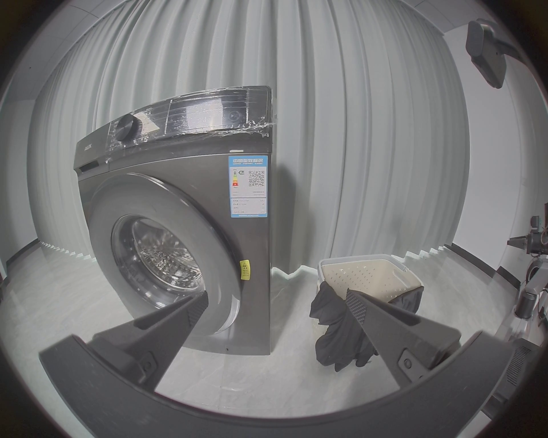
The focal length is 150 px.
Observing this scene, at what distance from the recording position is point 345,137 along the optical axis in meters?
0.72

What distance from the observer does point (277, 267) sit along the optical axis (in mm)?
992

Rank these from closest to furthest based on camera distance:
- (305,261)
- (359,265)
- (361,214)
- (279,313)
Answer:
(359,265) < (279,313) < (361,214) < (305,261)

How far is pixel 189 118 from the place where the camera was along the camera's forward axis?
20.5cm

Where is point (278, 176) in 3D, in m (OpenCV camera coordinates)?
(0.026, -0.238, 0.819)

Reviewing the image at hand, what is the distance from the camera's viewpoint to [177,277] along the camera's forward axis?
0.41 metres

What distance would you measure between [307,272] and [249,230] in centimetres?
87.3

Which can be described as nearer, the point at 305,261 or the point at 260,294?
the point at 260,294

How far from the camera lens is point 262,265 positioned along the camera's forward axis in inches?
12.16

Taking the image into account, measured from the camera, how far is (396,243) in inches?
40.97

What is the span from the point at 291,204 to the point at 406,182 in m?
0.85

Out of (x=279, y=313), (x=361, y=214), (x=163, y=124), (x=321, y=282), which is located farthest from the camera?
(x=361, y=214)

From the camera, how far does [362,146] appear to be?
2.414ft

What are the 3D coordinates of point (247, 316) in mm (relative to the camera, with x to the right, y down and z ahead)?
(-72, 273, 366)

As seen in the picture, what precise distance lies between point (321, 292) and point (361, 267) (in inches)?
11.54

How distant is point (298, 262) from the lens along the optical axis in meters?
0.98

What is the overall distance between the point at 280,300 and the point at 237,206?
71.8 centimetres

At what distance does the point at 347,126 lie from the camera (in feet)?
2.46

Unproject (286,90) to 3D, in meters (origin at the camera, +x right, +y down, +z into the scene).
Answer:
(0.071, -0.694, 0.646)

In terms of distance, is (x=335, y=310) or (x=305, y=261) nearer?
(x=335, y=310)

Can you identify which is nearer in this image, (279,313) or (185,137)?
(185,137)

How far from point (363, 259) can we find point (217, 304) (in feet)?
1.96

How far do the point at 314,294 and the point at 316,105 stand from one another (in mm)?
1117
